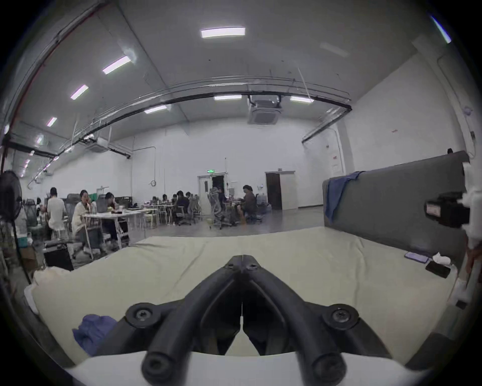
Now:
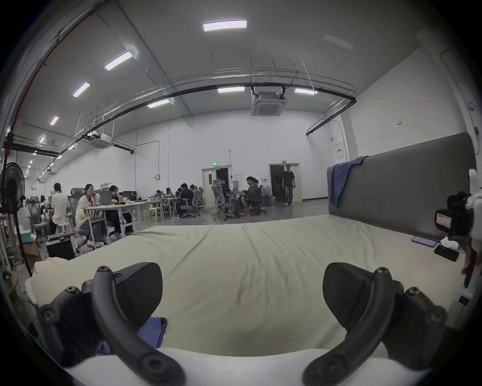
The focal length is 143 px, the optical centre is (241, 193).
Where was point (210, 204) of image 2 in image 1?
[206, 211]
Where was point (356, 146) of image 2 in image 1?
[351, 155]
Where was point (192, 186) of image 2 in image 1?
[188, 194]
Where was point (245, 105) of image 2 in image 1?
[242, 113]
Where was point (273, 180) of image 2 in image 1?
[268, 188]
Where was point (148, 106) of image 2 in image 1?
[145, 112]
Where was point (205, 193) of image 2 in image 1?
[201, 200]
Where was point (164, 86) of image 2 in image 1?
[161, 92]
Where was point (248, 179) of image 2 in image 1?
[245, 187]
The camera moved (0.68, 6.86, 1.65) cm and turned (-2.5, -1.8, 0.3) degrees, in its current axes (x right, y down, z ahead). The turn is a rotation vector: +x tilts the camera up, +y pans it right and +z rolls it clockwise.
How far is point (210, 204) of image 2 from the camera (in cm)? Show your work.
In image 1: (206, 211)
Lens distortion: small
With the camera's turn undone = (206, 211) rotated by (2.5, 1.8, -0.3) degrees = (211, 205)
Disparity in x = 211 - 210 = 1 px, too small to triangulate
Depth by eye: about 732.5 cm
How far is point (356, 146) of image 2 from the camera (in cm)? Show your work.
In image 1: (351, 155)
Lens distortion: too large to triangulate
Depth by eye: about 594.2 cm
